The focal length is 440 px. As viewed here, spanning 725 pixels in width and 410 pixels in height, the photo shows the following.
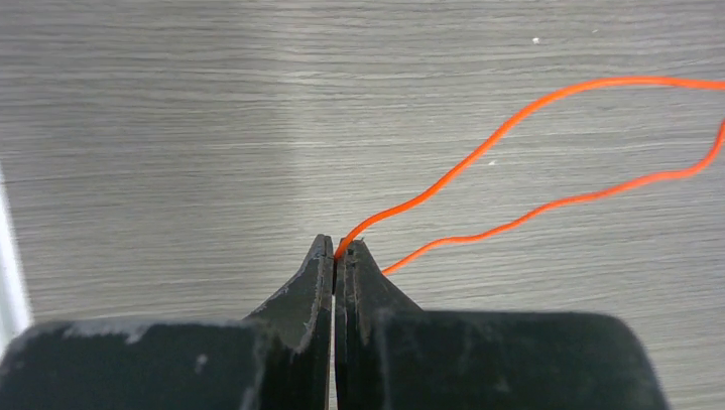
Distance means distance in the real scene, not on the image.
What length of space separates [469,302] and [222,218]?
16.3cm

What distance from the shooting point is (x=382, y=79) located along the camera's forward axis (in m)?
0.238

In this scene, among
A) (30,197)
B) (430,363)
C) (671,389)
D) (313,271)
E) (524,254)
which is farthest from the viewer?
(671,389)

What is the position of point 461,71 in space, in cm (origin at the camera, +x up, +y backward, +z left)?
(7.5, -24.4, -5.5)

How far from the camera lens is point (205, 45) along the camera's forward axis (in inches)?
8.60

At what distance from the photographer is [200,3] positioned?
0.698 feet

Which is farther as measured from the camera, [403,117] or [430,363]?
[403,117]

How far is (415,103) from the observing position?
244 mm

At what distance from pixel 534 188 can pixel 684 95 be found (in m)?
0.110

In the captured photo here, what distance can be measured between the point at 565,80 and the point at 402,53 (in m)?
0.099

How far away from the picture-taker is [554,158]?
0.268 meters

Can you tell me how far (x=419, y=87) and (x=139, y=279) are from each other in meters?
0.192

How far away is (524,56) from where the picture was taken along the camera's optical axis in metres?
0.248

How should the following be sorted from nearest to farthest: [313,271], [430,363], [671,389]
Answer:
[430,363], [313,271], [671,389]

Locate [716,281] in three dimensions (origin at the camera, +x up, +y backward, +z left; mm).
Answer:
(-54, -313, -249)

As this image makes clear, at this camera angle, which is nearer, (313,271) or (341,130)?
(313,271)

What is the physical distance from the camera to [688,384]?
0.334 metres

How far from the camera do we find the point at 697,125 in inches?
10.94

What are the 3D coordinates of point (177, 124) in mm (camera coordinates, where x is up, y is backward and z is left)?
(43, -226, 98)

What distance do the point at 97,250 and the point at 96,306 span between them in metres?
0.035

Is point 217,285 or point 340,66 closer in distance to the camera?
point 340,66

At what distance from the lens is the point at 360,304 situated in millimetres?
87

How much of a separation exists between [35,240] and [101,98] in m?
0.087
